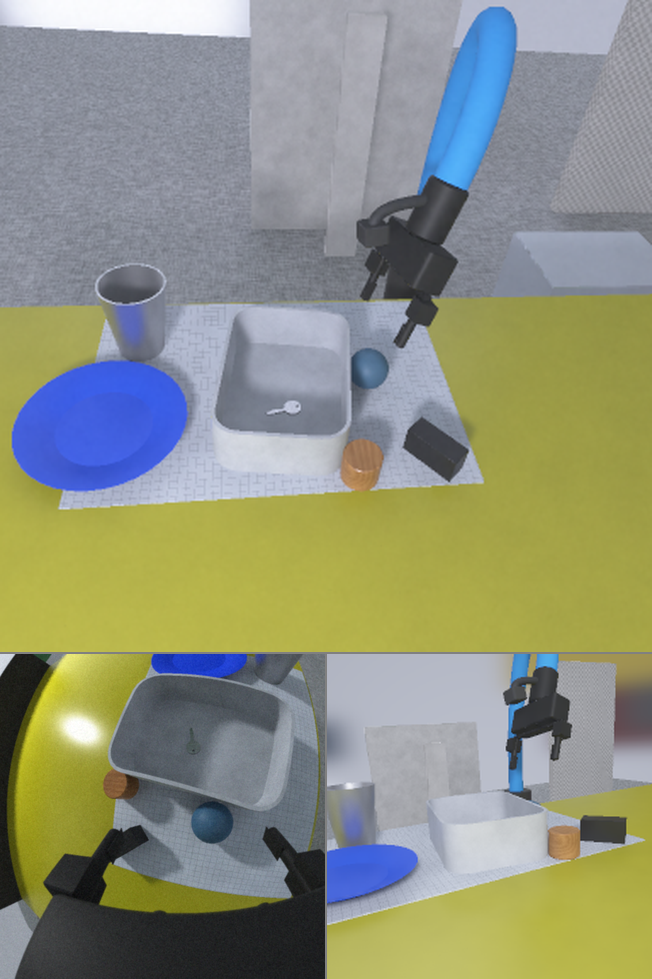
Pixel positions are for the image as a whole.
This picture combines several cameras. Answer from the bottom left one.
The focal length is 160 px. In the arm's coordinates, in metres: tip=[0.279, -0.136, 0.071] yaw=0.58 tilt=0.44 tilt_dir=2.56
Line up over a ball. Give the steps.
Ball: at (212, 822)
Spot straight below the gripper: (202, 823)
Gap right in the image ≈ 0.011 m
Gap up in the image ≈ 0.002 m
Image right, in the arm's axes = (cos(yaw), sin(yaw)) = (cos(0.58), sin(0.58)) = (0.836, 0.548)
Image up, in the arm's axes = (-sin(yaw), cos(yaw)) = (-0.548, 0.836)
Move = gap right · image right + gap up · image up = 0.011 · (0.836, 0.548) + 0.002 · (-0.548, 0.836) = (0.008, 0.008) m
New position = tip + move = (0.279, -0.136) + (0.008, 0.008) = (0.287, -0.128) m
Length of the move = √(0.008² + 0.008²) = 0.011 m
Lined up before moving (within 0.02 m)? 0.011 < 0.02, so yes
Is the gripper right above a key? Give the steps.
Key: at (193, 744)
Spot straight below the gripper: (202, 823)
Gap right in the image ≈ -0.015 m
Gap up in the image ≈ 0.117 m
Image right, in the arm's axes = (cos(yaw), sin(yaw)) = (cos(0.58), sin(0.58)) = (0.836, 0.548)
Image up, in the arm's axes = (-sin(yaw), cos(yaw)) = (-0.548, 0.836)
Move = gap right · image right + gap up · image up = -0.015 · (0.836, 0.548) + 0.117 · (-0.548, 0.836) = (-0.077, 0.090) m
New position = tip + move = (0.279, -0.136) + (-0.077, 0.090) = (0.202, -0.046) m
Length of the move = √((-0.077)² + 0.090²) = 0.118 m
Lined up (within 0.02 m)? 0.118 ≥ 0.02, so no
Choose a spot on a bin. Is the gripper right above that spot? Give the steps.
Bin: at (224, 733)
Spot straight below the gripper: (202, 823)
Gap right in the image ≈ 0.036 m
Gap up in the image ≈ 0.137 m
Image right, in the arm's axes = (cos(yaw), sin(yaw)) = (cos(0.58), sin(0.58)) = (0.836, 0.548)
Image up, in the arm's axes = (-sin(yaw), cos(yaw)) = (-0.548, 0.836)
Move = gap right · image right + gap up · image up = 0.036 · (0.836, 0.548) + 0.137 · (-0.548, 0.836) = (-0.045, 0.134) m
New position = tip + move = (0.279, -0.136) + (-0.045, 0.134) = (0.234, -0.002) m
Length of the move = √((-0.045)² + 0.134²) = 0.141 m
Lined up (within 0.02 m)? 0.141 ≥ 0.02, so no
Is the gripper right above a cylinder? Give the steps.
Cylinder: at (120, 785)
Spot straight below the gripper: (202, 823)
Gap right in the image ≈ -0.120 m
Gap up in the image ≈ 0.052 m
Image right, in the arm's axes = (cos(yaw), sin(yaw)) = (cos(0.58), sin(0.58)) = (0.836, 0.548)
Image up, in the arm's axes = (-sin(yaw), cos(yaw)) = (-0.548, 0.836)
Move = gap right · image right + gap up · image up = -0.120 · (0.836, 0.548) + 0.052 · (-0.548, 0.836) = (-0.129, -0.022) m
New position = tip + move = (0.279, -0.136) + (-0.129, -0.022) = (0.150, -0.158) m
Length of the move = √((-0.129)² + (-0.022)²) = 0.131 m
Lined up (within 0.02 m)? 0.131 ≥ 0.02, so no
